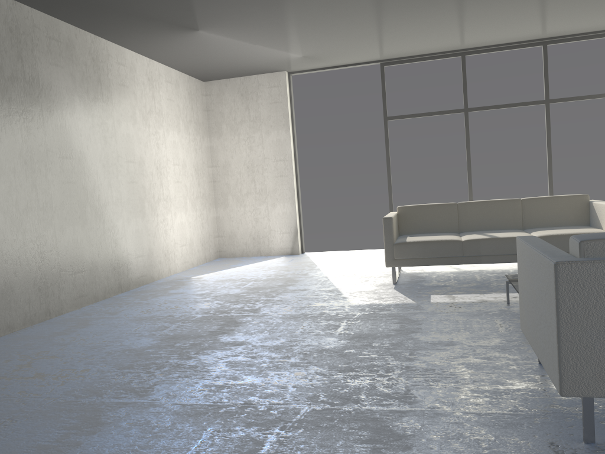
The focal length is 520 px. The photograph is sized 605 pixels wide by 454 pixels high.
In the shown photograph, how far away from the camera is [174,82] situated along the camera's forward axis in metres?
6.51

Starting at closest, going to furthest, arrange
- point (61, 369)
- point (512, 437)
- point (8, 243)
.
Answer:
point (512, 437) → point (61, 369) → point (8, 243)

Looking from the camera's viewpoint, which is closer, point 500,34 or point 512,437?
point 512,437

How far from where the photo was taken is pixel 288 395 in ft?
7.44

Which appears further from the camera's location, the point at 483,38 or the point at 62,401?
the point at 483,38

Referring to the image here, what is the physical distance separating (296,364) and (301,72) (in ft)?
17.3

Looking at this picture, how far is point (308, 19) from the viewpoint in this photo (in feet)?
16.4

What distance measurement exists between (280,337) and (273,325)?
0.30 metres

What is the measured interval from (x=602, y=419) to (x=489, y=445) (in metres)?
0.46

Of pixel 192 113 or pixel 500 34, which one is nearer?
pixel 500 34

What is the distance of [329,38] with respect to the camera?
5682 millimetres

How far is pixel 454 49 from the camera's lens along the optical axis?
6.59 meters

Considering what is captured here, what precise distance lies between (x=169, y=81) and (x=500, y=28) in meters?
3.88

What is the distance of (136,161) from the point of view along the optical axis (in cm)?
558

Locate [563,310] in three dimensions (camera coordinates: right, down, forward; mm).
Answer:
(824, 262, 1651)

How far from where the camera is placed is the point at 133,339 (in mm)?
3404

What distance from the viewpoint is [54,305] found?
4.27 metres

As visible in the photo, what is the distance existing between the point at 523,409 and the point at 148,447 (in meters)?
1.38

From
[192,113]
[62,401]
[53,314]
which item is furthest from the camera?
[192,113]

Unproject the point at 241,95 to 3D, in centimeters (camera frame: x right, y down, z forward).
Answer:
(-84, -182, 724)

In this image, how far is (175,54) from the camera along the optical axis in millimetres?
5877

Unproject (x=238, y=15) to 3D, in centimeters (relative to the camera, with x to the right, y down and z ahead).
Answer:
(-58, -192, 476)

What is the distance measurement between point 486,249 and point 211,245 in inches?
160
